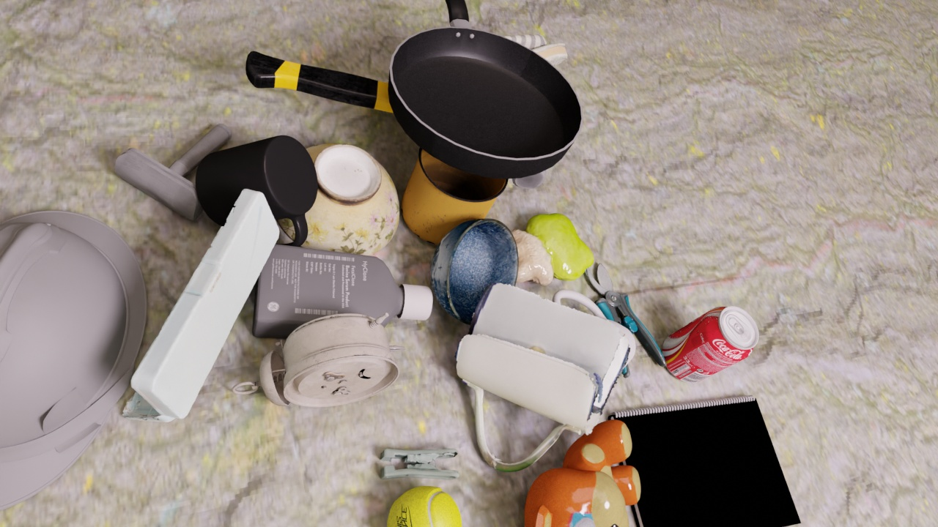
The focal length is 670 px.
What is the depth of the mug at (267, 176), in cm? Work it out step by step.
Endpoints: (195, 190), (317, 190)
Real size ≈ 12.2 cm
Size in the image = 317 - 195 = 122 px
Depth = focal length · real size / size in the image = 670 · 12.2 / 122 = 67.0 cm
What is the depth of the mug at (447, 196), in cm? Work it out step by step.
Endpoints: (406, 187), (486, 216)
Real size ≈ 9.7 cm
Size in the image = √((486 - 406)² + (216 - 187)²) = 85 px
Depth = focal length · real size / size in the image = 670 · 9.7 / 85 = 76.5 cm
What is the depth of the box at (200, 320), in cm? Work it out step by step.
Endpoints: (263, 194), (145, 419)
Real size ≈ 22.0 cm
Size in the image = √((263 - 145)² + (419 - 194)²) = 254 px
Depth = focal length · real size / size in the image = 670 · 22.0 / 254 = 58.0 cm
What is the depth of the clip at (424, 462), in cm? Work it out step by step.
Endpoints: (381, 473), (458, 472)
Real size ≈ 7.3 cm
Size in the image = √((458 - 381)² + (473 - 472)²) = 77 px
Depth = focal length · real size / size in the image = 670 · 7.3 / 77 = 63.5 cm
